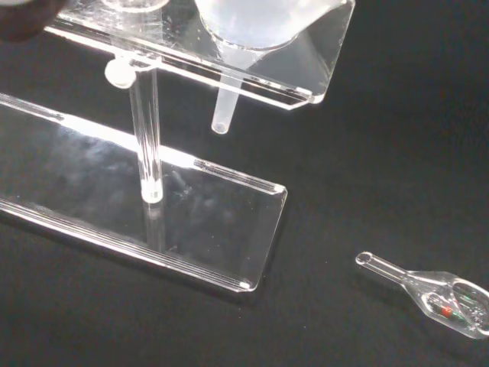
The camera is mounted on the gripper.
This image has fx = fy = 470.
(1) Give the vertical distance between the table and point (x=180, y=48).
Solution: 18.5cm
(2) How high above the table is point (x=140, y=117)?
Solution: 9.9cm
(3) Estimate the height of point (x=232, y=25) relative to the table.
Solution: 19.8cm
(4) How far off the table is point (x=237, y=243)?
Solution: 0.0cm
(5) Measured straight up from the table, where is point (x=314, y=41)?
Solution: 18.9cm
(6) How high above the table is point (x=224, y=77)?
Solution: 18.3cm
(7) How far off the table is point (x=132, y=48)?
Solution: 18.0cm
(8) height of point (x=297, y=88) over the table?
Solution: 18.8cm
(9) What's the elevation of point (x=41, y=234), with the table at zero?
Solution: 0.0cm
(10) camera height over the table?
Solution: 32.2cm
